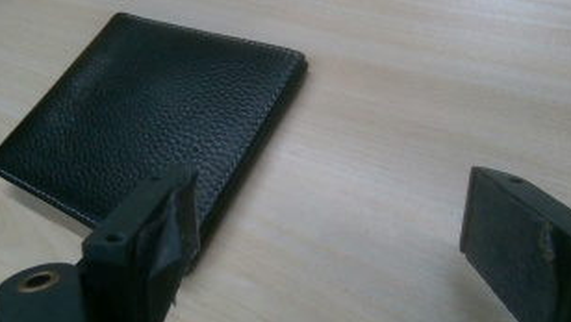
Which of the two, the surface at [469, 276] or the black leather wallet located at [151, 126], is further from the camera?
=> the black leather wallet located at [151, 126]
Range to the surface at [291, 100]?
=> 6.6 inches
Say the depth of the surface at [212, 30].
=> 8.0 inches
Give the depth of the surface at [223, 41] relative to the camera.
=> 7.3 inches
What's the z-distance of the surface at [393, 134] from the camera?
=> 5.8 inches
What's the depth of the surface at [393, 121] in this frame?
=> 5.9 inches
Quick one: depth of the surface at [217, 148]?
=> 6.3 inches
